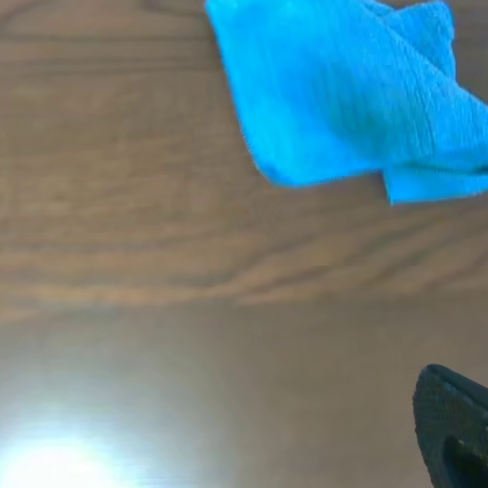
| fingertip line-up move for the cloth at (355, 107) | Right by 114 mm, up by 29 mm |
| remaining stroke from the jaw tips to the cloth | 253 mm |
